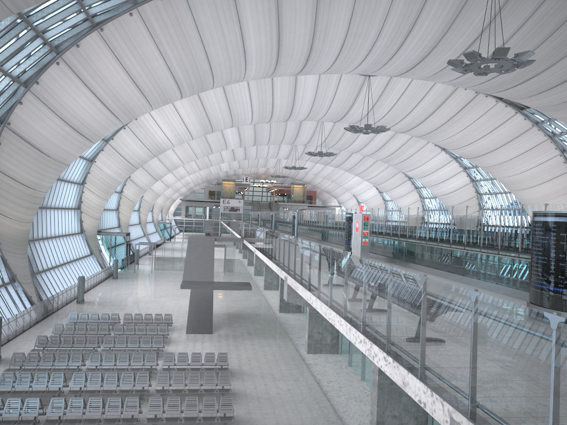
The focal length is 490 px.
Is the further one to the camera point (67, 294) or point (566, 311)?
point (67, 294)

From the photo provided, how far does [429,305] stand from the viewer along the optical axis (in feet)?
15.8

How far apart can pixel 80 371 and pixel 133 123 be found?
27.7 metres

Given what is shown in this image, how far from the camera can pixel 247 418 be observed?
1589 cm

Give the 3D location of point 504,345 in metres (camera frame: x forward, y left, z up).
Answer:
(3.59, -1.62, -0.97)

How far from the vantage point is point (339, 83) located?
1734 inches

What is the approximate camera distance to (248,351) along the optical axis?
23.7 meters

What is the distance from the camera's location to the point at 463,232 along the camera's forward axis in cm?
1650

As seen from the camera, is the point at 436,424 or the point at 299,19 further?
the point at 299,19

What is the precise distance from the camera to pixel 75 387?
659 inches

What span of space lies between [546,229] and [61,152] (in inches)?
1052

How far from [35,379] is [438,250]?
14.0m

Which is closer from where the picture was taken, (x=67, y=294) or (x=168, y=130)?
(x=67, y=294)

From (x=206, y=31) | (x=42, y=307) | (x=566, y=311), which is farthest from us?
(x=42, y=307)

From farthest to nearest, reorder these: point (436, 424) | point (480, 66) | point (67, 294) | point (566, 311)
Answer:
point (67, 294), point (480, 66), point (436, 424), point (566, 311)

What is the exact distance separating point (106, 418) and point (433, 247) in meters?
11.6

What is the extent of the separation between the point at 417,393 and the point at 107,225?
56356 millimetres

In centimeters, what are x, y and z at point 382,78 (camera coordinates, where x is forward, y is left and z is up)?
(4370, -884, 1195)

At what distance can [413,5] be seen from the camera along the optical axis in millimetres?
26589

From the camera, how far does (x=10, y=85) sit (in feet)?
76.0

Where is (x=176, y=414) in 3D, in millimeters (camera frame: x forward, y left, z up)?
(14889, 3249, -6120)

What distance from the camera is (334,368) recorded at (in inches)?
857

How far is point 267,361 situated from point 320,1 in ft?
59.8
